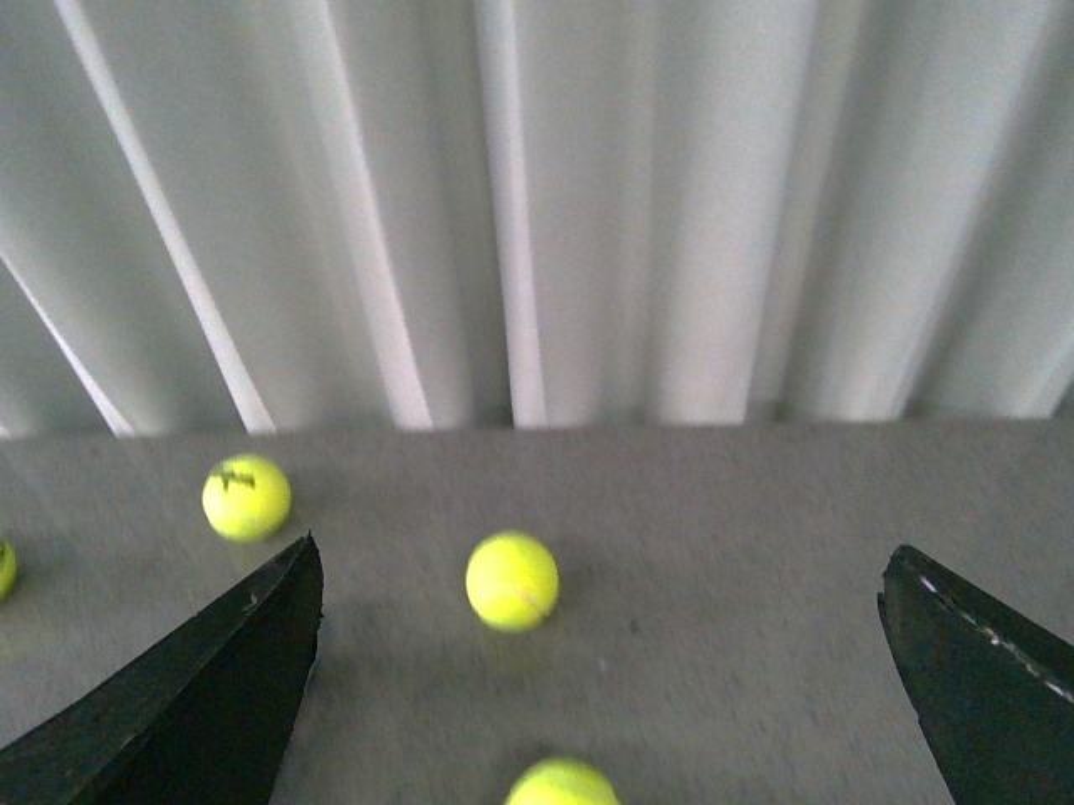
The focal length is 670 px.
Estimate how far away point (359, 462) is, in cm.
64.1
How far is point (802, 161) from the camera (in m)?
0.51
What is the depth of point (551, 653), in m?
0.48
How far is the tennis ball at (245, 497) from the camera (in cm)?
52.4
